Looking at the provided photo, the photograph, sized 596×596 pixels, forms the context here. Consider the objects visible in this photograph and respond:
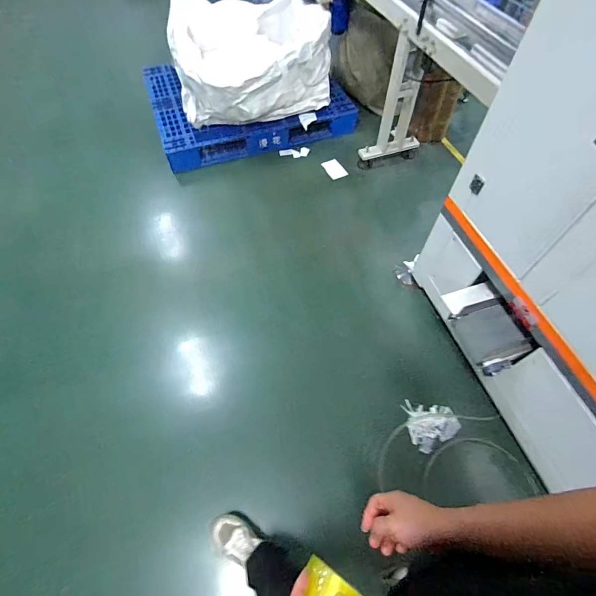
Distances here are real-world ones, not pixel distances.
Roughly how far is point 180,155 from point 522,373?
2.105m

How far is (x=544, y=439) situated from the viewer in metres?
1.132

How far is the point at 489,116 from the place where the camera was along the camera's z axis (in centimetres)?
103.0

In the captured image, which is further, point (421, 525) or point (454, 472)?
point (454, 472)

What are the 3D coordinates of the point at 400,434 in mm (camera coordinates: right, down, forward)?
(409, 547, 1379)

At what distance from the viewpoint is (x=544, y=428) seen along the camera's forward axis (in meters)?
1.124

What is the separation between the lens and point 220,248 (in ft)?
7.078

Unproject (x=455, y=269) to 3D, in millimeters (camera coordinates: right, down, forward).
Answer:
(621, -113, 1359)

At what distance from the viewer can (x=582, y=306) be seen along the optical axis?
2.952 ft

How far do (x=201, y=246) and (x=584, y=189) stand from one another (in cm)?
190.3

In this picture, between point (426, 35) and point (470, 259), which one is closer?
point (470, 259)

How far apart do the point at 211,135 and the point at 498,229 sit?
5.767 feet

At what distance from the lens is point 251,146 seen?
87.59 inches

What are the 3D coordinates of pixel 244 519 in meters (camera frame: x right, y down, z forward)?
(-0.178, 0.735, 1.145)

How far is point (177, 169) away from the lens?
7.127 feet

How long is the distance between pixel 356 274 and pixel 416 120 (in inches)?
46.84

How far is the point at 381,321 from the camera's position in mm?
1648

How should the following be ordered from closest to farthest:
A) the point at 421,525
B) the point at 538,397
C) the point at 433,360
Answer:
1. the point at 421,525
2. the point at 538,397
3. the point at 433,360

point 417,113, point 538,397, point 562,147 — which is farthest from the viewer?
point 417,113

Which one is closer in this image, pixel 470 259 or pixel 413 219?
pixel 470 259

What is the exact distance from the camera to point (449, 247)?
4.452 ft

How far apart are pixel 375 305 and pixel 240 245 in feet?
3.076

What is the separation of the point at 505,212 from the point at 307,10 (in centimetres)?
183.7
